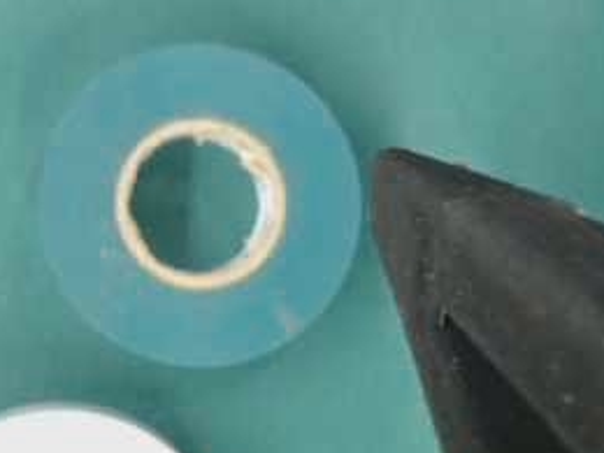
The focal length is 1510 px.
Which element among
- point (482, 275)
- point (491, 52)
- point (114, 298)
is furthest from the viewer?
point (491, 52)

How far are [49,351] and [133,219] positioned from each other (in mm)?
36

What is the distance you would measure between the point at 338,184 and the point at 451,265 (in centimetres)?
20.6

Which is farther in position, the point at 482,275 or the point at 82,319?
the point at 82,319

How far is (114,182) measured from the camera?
1.058 ft

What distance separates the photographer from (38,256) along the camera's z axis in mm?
337

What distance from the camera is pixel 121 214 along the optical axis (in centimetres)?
32.3

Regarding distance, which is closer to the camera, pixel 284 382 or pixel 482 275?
pixel 482 275

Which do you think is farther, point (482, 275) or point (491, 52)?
point (491, 52)

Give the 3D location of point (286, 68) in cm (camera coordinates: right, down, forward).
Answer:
(-0.3, -3.6, 34.4)

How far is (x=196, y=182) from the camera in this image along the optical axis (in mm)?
338

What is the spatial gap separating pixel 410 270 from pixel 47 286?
0.687 ft

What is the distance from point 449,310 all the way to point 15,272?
22.0 cm

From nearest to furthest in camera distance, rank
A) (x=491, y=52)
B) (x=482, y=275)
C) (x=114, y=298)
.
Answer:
1. (x=482, y=275)
2. (x=114, y=298)
3. (x=491, y=52)

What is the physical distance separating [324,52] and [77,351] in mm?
88

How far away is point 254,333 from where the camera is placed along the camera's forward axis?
328mm

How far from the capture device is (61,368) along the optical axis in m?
0.34

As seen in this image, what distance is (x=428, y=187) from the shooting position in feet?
0.44

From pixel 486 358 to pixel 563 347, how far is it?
2.7 cm

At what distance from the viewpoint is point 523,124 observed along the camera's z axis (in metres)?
0.35

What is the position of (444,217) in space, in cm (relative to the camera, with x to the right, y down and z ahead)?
(1.2, -0.1, 12.8)

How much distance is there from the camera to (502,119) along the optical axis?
0.35 m

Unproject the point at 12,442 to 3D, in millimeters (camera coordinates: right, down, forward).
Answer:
(-61, 46, 319)
